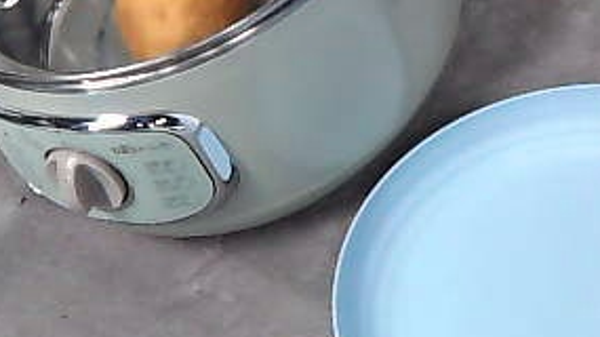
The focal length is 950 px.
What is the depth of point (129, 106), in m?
0.380
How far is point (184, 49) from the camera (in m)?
0.364
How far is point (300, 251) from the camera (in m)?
0.464
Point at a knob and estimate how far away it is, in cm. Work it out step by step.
Position in the image: (93, 184)
Opposite edges: (55, 181), (125, 181)
Size in pixels = 125 − 55 = 70 px
Physical size ≈ 3.2 cm
Distance from the camera = focal length × physical size ÷ size in pixels = 950 × 3.2 ÷ 70 = 43.4 cm
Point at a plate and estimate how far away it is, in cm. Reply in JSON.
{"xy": [592, 255], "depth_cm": 40.5}
